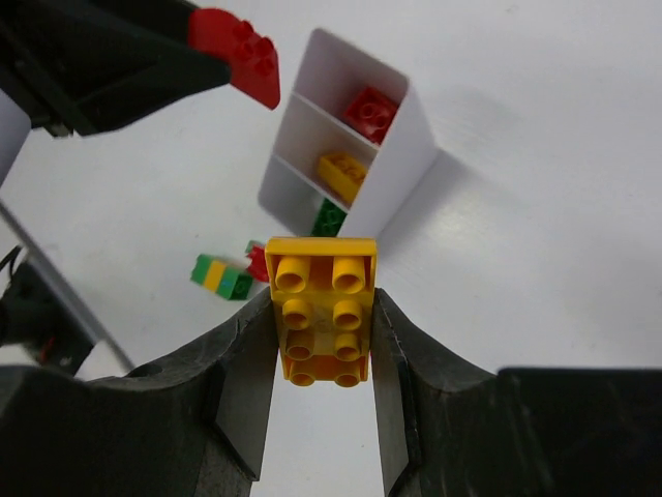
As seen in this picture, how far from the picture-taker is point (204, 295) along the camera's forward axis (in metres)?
0.47

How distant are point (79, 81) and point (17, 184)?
0.59 metres

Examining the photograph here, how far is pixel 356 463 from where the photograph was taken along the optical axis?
0.38m

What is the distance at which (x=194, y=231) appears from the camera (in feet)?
1.61

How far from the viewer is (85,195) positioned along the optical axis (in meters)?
0.58

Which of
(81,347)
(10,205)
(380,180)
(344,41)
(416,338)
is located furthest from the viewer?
(10,205)

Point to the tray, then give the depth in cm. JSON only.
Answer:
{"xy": [405, 171], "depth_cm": 34.4}

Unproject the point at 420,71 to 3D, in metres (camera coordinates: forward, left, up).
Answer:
(0.400, -0.080, 0.172)

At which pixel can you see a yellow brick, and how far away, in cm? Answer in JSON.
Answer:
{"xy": [323, 311], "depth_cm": 12.7}

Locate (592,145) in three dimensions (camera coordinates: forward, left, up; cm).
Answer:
(33.4, -21.0, 8.4)

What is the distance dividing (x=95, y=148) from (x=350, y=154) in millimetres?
408

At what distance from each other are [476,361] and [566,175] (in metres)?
0.17

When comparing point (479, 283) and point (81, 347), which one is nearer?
point (479, 283)

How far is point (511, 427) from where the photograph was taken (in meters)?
0.03

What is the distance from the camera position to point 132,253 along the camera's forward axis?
528 mm

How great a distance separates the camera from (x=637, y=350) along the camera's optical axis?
0.31 meters

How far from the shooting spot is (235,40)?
22.5 centimetres

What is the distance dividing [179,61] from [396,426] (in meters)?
0.21
